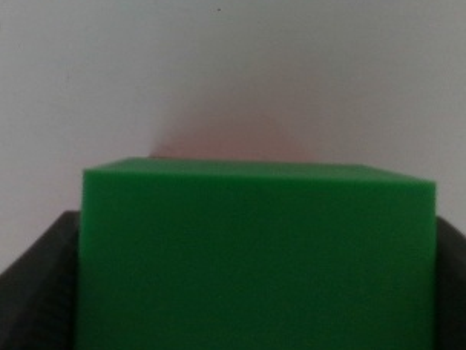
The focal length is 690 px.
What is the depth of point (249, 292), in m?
0.10
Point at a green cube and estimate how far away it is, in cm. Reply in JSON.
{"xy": [255, 260], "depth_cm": 10.3}
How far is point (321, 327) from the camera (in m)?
0.10
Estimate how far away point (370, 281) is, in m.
0.10
